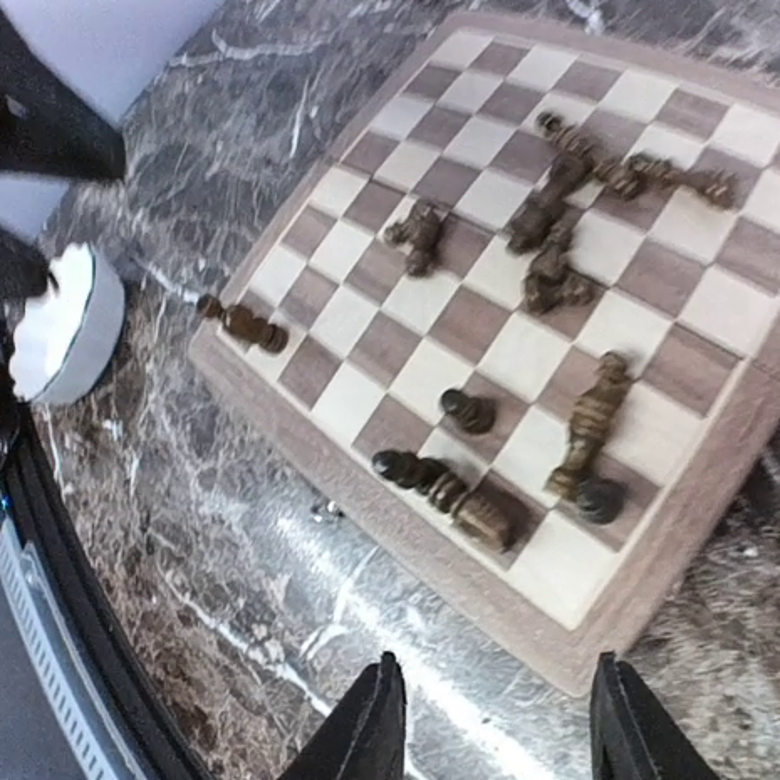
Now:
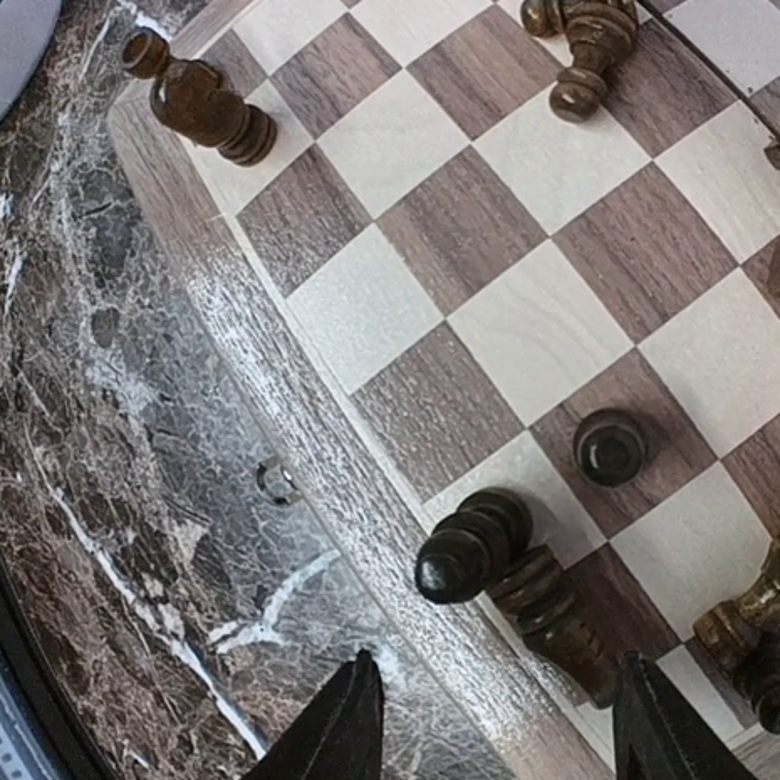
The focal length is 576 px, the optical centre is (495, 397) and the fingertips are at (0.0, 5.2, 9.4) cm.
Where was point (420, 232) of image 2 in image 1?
[366, 357]
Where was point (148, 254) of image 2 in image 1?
[228, 429]
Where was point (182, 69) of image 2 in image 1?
[234, 306]
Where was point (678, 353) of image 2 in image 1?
[496, 363]
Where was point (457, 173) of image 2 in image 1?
[376, 324]
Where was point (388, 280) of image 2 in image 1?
[357, 384]
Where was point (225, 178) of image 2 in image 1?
[266, 364]
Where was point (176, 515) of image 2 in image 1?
[270, 574]
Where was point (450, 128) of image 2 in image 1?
[368, 305]
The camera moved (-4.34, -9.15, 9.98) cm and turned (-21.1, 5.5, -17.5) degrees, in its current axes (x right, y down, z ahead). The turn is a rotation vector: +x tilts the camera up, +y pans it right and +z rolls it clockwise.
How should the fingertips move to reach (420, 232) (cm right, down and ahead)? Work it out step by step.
Match in image 1: (366, 357)
Lens distortion: small
Corrected for the turn = (366, 357) rotated by (21.1, -5.5, 17.5) degrees = (344, 72)
Disparity in y = 72 - 232 = -160 px
Pixels from centre = 72 - 397 = -325 px
Depth = (focal length * move down - pixels from centre * move ahead) / disparity = (576 * (-9.15) - (-325) * 9.98) / (-160) = (-5270.4 - (-3243.5)) / (-160) = -2026.9 / (-160) = 12.7 cm
Right of the camera ≈ -1.7 cm
Down from the camera ≈ -3.8 cm
From the fingertips = (right, down, depth) - fingertips = (-1.7, -3.8, 12.7) - (0.0, 5.2, 9.4) = (-1.7, -9.0, 3.3) cm
Between the fingers? no
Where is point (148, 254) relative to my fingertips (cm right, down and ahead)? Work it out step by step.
Match in image 1: (228, 429)
Lens distortion: too large to triangulate
Depth by eye ≈ 17.5 cm
Right of the camera ≈ -12.3 cm
Down from the camera ≈ -5.1 cm
From the fingertips = (right, down, depth) - fingertips = (-12.3, -5.1, 17.5) - (0.0, 5.2, 9.4) = (-12.3, -10.3, 8.1) cm
Between the fingers? no
